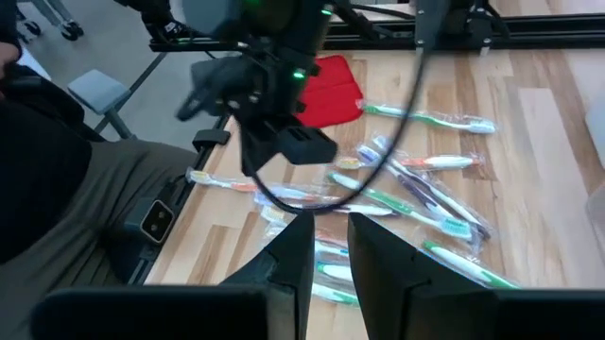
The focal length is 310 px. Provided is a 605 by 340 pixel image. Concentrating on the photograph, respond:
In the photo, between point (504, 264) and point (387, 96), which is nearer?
point (504, 264)

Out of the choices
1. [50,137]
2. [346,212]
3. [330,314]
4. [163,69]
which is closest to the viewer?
[330,314]

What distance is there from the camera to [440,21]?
0.53m

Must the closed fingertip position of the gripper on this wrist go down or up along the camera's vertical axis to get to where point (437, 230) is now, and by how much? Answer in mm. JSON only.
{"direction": "down", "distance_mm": 50}

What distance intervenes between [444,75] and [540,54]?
6.38 inches

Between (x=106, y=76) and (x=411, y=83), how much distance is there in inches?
28.21

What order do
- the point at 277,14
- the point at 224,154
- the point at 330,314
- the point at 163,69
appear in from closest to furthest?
the point at 277,14, the point at 330,314, the point at 224,154, the point at 163,69

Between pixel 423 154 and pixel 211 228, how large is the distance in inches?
11.86

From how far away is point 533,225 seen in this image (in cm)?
33.9

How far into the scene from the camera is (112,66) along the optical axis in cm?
239.3

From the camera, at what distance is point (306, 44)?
27.7 cm

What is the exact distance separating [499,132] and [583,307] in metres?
0.46

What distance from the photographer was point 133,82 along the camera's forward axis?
86.56 inches

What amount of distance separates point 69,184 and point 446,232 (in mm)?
753

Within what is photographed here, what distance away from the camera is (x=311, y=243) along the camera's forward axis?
84 mm

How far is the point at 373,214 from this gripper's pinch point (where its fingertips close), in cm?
27.8

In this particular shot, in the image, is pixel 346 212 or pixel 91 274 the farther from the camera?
pixel 91 274

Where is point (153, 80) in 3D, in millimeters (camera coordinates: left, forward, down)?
(1061, 2179, -642)

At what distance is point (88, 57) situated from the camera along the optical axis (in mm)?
2539

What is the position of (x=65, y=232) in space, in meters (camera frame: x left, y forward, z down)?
(0.499, 0.642, 0.130)

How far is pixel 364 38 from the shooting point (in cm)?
57.9

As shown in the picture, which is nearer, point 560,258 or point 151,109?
point 560,258

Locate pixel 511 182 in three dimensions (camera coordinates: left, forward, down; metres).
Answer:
(-0.257, 0.375, 0.015)

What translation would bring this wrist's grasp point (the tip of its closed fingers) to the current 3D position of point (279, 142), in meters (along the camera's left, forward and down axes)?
(0.031, 0.159, -0.044)

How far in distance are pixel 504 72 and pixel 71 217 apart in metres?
0.88

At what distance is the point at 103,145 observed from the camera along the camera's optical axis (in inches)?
31.33

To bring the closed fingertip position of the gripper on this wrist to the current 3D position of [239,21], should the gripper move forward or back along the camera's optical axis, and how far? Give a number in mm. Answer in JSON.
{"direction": "forward", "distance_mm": 114}
